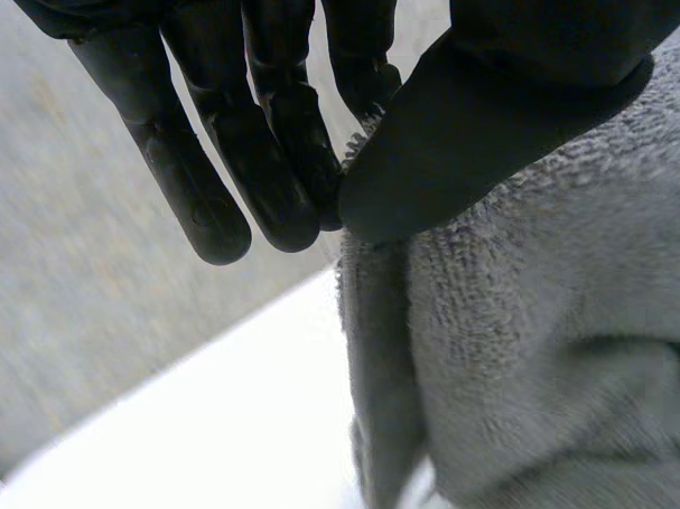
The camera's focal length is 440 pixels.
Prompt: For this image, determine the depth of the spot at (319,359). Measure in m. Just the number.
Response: 0.498

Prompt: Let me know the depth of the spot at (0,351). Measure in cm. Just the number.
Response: 58.1

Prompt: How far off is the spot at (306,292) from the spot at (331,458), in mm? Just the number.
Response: 360

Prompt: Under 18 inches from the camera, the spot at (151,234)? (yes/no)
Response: no

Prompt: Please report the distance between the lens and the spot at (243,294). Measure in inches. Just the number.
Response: 27.5

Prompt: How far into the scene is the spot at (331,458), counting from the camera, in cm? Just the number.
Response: 35.5

